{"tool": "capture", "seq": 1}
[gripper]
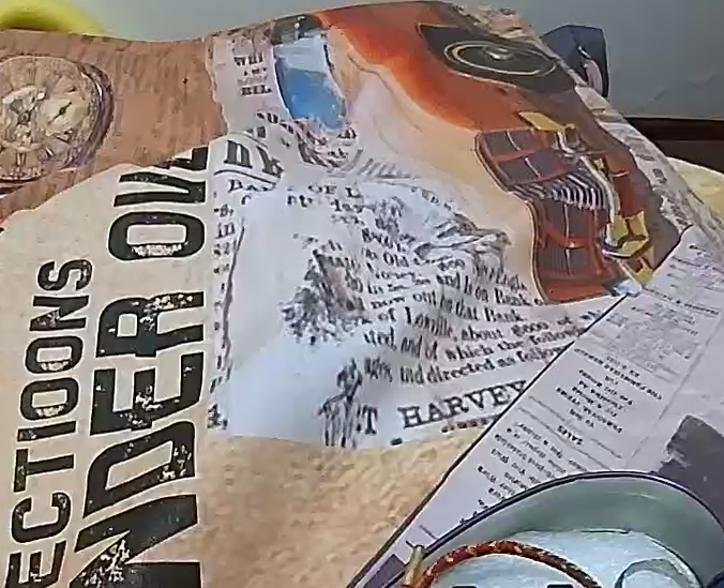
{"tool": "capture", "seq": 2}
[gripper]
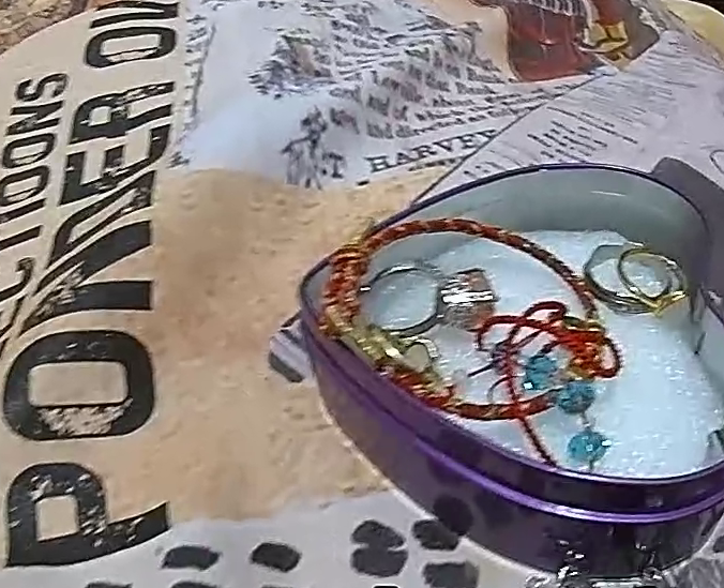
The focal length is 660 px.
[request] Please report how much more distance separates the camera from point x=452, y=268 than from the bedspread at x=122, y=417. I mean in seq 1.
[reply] around 2.4 inches
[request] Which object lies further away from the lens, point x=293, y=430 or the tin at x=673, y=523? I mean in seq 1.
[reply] point x=293, y=430
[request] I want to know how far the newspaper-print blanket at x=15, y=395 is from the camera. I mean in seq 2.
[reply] around 5.7 inches
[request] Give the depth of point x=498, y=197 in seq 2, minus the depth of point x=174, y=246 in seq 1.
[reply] -3.9 inches
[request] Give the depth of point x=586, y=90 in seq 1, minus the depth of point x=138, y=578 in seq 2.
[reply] 18.1 inches
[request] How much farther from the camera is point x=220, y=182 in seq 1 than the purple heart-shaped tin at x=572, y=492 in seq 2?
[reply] 7.6 inches
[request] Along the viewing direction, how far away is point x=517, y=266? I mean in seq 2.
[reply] around 6.1 inches
